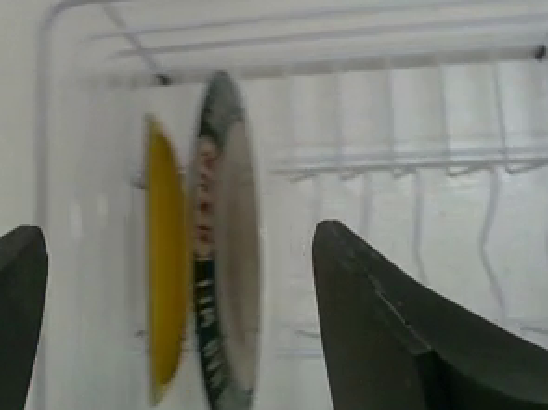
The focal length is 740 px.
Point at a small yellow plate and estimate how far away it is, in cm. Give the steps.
Pixel: (169, 258)
Edges: (167, 134), (170, 382)
Size in pixels = sqrt((170 - 167)^2 + (382 - 134)^2) = 248 px
Physical size ≈ 11.6 cm
Distance from the camera = focal length * physical size / size in pixels = 740 * 11.6 / 248 = 34.6 cm
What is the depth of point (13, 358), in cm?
12.2
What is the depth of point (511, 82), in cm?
42.7
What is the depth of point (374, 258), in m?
0.12
